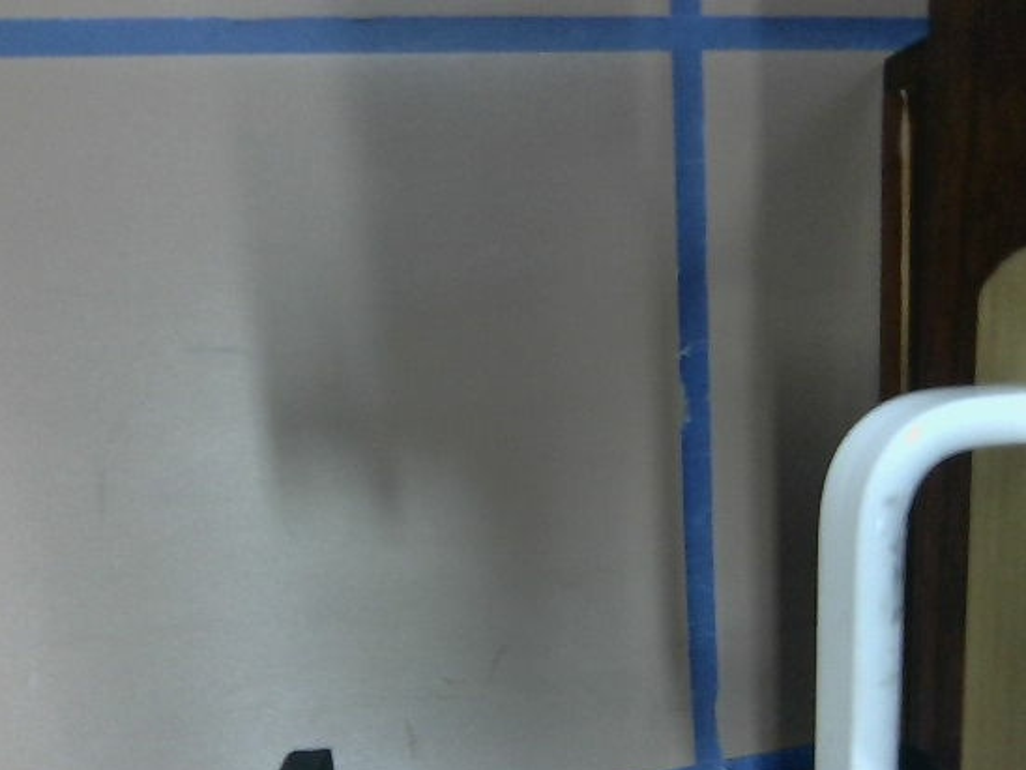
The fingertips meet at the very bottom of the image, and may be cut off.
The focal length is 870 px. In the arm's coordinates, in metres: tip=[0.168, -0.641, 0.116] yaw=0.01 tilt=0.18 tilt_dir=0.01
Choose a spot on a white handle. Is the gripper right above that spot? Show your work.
White handle: at (858, 617)
Going straight down, the gripper lands at: (503, 592)
Error right in the picture ≈ 0.044 m
Error up in the picture ≈ 0.029 m, ignoring height (the point only appears below the landing spot because of the viewpoint)
Picture right, in the arm's axes = (cos(yaw), sin(yaw)) = (cos(0.01), sin(0.01)) = (1.000, 0.010)
Picture up, in the arm's axes = (-sin(yaw), cos(yaw)) = (-0.010, 1.000)
Move = error right × picture right + error up × picture up = 0.044 × (1.000, 0.010) + 0.029 × (-0.010, 1.000) = (0.044, 0.029) m
New position = tip + move = (0.168, -0.641) + (0.044, 0.029) = (0.212, -0.612) m
Length of the move = √(0.044² + 0.029²) = 0.053 m
Lined up (within 0.02 m)? 0.053 ≥ 0.02, so no
